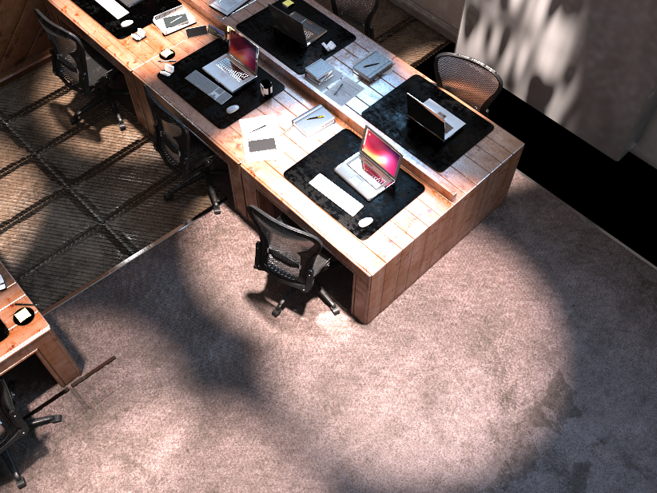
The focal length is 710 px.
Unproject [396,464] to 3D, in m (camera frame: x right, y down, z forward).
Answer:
(0.46, 1.48, 4.82)

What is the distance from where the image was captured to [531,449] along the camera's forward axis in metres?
4.89

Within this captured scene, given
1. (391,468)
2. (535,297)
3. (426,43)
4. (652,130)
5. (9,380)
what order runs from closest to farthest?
(391,468) → (9,380) → (535,297) → (652,130) → (426,43)

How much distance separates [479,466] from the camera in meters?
4.82

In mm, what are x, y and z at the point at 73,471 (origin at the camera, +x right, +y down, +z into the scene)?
(-1688, 1495, 4806)

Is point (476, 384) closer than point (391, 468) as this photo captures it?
No

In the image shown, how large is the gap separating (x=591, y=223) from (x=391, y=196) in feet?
6.42

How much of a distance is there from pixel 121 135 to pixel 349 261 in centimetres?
278

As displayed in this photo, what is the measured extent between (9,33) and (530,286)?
5.15m

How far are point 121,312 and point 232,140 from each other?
156cm

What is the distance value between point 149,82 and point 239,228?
4.54 ft

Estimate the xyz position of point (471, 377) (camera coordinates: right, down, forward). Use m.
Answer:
(1.04, 0.96, 5.17)

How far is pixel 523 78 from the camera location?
252 inches

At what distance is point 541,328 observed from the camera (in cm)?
540

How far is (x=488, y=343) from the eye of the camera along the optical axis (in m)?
5.32

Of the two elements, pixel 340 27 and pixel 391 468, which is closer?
pixel 391 468

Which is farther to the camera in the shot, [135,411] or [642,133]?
[642,133]

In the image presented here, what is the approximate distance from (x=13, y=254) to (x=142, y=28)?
2.19 metres

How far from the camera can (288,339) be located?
5342mm

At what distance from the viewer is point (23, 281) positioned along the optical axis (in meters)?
5.61

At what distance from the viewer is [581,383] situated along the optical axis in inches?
203

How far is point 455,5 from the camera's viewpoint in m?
6.94

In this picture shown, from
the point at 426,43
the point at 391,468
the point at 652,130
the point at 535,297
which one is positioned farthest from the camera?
the point at 426,43
